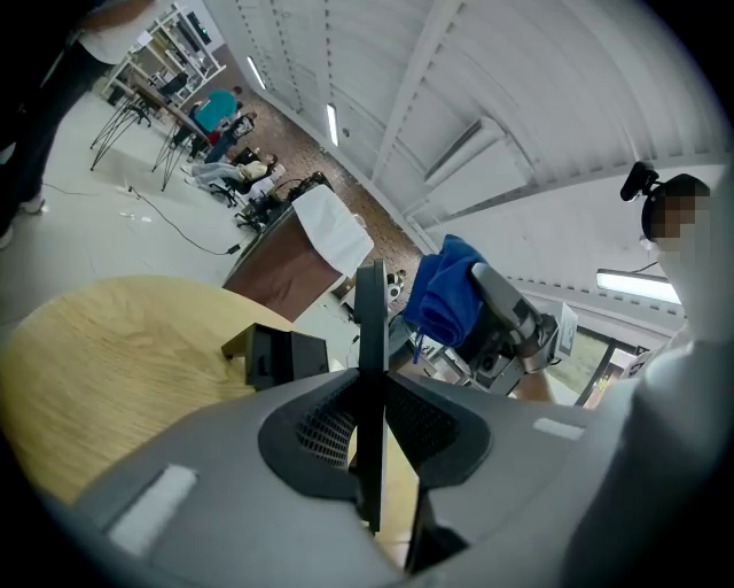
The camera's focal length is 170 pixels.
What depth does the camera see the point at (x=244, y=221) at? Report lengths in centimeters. That's 249.0 cm.
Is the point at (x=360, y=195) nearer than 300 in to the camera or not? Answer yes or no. yes
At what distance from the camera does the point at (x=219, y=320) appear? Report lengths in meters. Around 0.224 m.
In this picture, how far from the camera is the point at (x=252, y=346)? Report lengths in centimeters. 16.0 cm, roughly.
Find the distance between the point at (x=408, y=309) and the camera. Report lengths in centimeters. Around 18.2 cm.
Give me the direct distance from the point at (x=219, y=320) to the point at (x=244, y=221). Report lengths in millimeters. ~3207 mm
